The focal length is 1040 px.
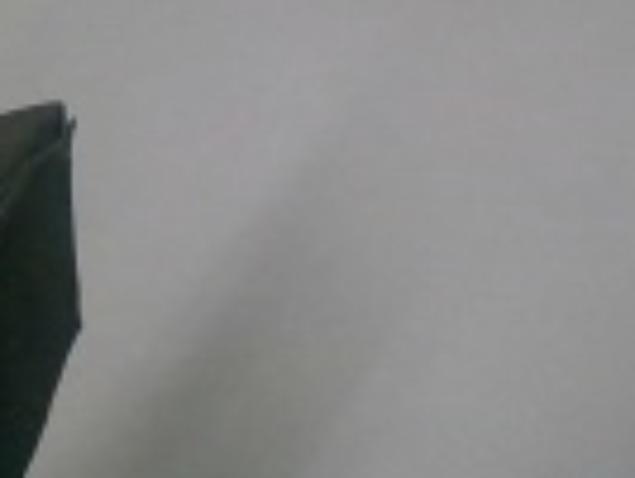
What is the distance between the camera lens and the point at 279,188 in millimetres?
166

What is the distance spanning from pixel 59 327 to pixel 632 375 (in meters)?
0.098

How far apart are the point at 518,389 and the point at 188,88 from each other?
71mm

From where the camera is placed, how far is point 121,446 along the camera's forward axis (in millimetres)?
146

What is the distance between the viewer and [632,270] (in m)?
0.171

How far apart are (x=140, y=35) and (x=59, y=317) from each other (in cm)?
8.6

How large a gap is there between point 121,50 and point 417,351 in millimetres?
69

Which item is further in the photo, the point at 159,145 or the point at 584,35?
the point at 584,35

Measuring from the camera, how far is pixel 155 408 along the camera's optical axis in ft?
0.488

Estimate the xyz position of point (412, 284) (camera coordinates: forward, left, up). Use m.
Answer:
(0.164, -0.015, -0.007)

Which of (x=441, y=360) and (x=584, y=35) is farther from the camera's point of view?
(x=584, y=35)

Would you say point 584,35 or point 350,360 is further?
point 584,35

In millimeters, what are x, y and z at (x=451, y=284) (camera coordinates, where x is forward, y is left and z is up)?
(165, -21, -7)

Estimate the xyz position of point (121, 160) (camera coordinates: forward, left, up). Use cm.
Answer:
(16.4, 3.1, 1.3)

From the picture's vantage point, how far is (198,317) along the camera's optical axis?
0.155m

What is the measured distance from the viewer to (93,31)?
172 millimetres

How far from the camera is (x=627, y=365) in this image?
0.538 ft

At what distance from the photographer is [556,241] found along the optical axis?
171mm

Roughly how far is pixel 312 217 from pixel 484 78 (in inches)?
1.66

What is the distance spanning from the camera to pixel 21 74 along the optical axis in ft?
0.547

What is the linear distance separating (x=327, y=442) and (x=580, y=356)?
0.043 m
